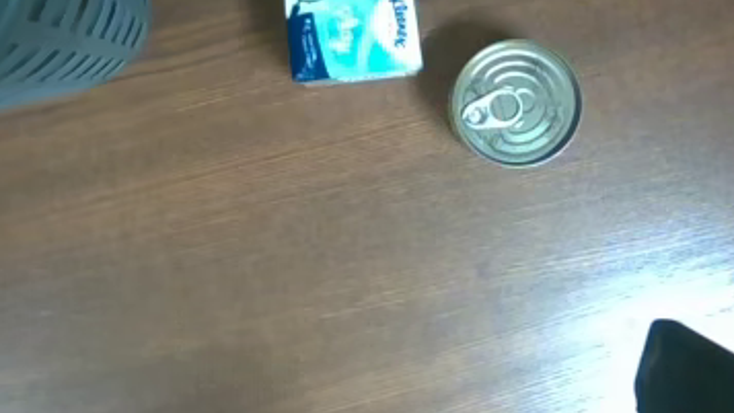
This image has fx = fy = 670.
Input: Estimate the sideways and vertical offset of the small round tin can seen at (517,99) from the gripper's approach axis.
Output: Right 12.7 cm, then down 8.7 cm
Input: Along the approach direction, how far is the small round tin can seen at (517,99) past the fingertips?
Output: About 29.2 cm
